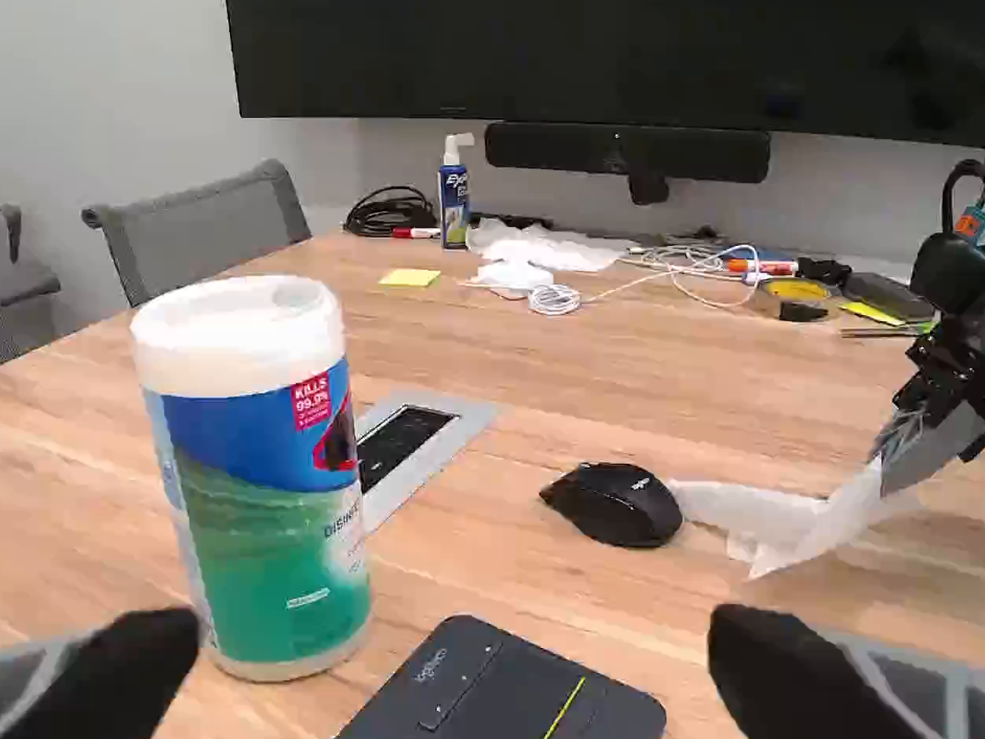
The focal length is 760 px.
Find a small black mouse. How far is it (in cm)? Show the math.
Location: (622, 505)
Edge pixels: (575, 468), (665, 541)
Size in pixels = √((665 - 575)² + (541 - 468)²) = 116 px
Actual size ≈ 8.2 cm
Depth = focal length · actual size / size in pixels = 760 · 8.2 / 116 = 53.7 cm
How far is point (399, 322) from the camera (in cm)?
99.1
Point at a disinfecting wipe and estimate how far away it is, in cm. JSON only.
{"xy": [238, 359], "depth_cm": 34.6}
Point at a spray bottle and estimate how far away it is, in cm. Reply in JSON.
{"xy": [454, 213], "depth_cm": 129.8}
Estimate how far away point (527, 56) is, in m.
1.217
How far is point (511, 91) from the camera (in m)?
1.253
